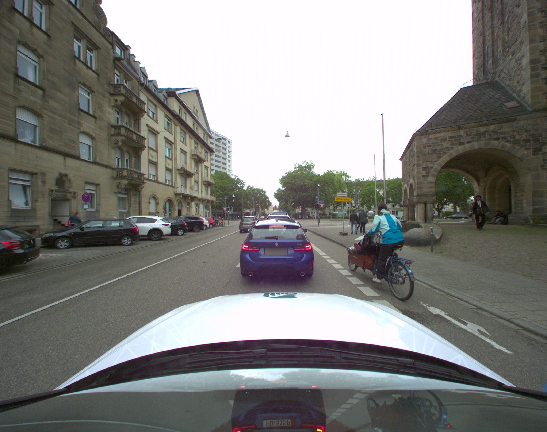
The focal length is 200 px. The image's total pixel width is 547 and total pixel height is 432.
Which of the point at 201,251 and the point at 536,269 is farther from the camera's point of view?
the point at 201,251

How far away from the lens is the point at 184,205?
103 feet

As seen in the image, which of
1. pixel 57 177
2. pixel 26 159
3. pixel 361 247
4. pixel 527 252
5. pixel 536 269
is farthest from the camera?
pixel 57 177

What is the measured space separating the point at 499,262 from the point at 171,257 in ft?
35.3

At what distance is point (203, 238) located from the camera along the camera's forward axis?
50.5 feet

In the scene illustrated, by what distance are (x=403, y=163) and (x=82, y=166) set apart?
26793 millimetres

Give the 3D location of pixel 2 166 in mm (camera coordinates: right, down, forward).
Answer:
(-14237, -2442, 10602)

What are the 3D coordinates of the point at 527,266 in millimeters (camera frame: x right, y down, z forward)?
(6578, 1332, 5377)

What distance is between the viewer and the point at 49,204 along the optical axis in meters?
12.8

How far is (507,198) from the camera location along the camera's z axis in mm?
15130

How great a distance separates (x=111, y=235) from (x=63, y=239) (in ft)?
5.93

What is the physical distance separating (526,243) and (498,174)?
1073 centimetres

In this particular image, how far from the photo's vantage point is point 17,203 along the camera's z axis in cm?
1160

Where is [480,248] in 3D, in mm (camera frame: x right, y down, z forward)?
(7411, 1227, 7480)

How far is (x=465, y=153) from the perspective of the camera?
45.0 feet

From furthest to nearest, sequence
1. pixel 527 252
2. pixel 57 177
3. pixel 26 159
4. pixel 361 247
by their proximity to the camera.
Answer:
pixel 57 177 > pixel 26 159 > pixel 527 252 > pixel 361 247

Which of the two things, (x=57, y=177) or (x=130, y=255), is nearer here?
(x=130, y=255)

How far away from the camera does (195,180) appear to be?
35.9 m

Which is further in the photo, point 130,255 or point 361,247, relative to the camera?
point 130,255

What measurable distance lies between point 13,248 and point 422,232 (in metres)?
14.1

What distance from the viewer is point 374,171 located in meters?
22.4

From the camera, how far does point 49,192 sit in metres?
12.8

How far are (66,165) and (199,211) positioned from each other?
78.2 ft
